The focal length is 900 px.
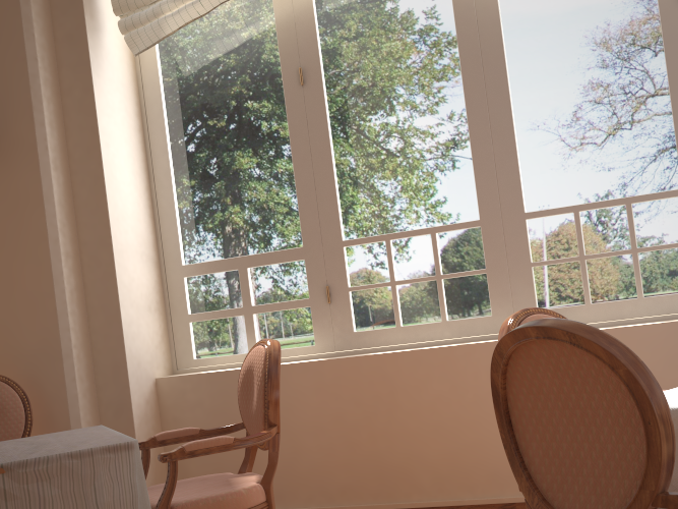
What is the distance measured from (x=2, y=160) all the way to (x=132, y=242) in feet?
2.16

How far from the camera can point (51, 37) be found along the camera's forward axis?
4.24 meters

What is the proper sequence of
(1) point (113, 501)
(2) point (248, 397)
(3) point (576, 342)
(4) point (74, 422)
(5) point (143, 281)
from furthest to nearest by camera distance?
(5) point (143, 281), (4) point (74, 422), (2) point (248, 397), (1) point (113, 501), (3) point (576, 342)

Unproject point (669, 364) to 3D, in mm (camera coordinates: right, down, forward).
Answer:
(1274, 424, 3382)

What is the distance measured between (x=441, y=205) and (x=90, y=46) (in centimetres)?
173

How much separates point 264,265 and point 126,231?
0.65 m

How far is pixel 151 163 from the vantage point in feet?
14.6

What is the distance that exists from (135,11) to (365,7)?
1.08 meters

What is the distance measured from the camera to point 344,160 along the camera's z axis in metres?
4.08

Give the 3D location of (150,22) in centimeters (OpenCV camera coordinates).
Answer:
(-85, -105, 425)

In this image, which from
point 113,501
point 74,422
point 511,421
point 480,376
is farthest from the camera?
point 74,422

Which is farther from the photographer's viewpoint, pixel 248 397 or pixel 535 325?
pixel 248 397

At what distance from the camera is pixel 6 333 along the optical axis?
414 centimetres

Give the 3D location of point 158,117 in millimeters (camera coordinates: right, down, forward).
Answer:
(-864, -654, 4444)

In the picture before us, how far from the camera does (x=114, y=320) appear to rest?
13.5 ft

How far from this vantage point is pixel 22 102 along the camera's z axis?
4.12m

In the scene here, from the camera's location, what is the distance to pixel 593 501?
1570 mm

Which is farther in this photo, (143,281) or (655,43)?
(143,281)

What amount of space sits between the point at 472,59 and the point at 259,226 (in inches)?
48.4

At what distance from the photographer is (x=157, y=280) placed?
173 inches

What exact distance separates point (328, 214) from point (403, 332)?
24.9 inches

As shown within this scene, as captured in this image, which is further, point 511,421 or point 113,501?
point 113,501

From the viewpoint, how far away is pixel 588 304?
3650 mm
